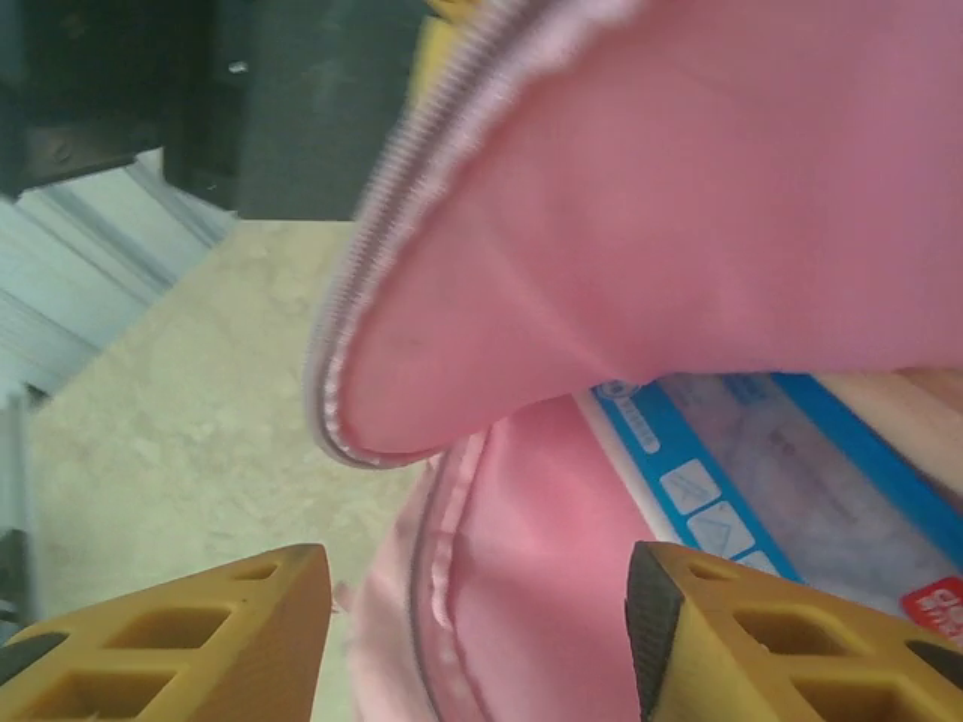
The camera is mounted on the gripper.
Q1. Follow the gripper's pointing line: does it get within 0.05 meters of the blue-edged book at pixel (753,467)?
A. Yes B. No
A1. B. No

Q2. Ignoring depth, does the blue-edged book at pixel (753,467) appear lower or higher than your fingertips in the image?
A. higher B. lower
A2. A. higher

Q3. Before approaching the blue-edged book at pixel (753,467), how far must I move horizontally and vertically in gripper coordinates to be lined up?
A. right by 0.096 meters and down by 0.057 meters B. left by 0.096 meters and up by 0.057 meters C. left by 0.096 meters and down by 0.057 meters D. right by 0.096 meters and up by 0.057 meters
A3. A. right by 0.096 meters and down by 0.057 meters

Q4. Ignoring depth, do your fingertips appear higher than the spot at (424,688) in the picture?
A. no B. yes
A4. B. yes

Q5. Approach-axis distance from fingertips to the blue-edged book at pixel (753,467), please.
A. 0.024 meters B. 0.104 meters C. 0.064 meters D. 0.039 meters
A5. B. 0.104 meters

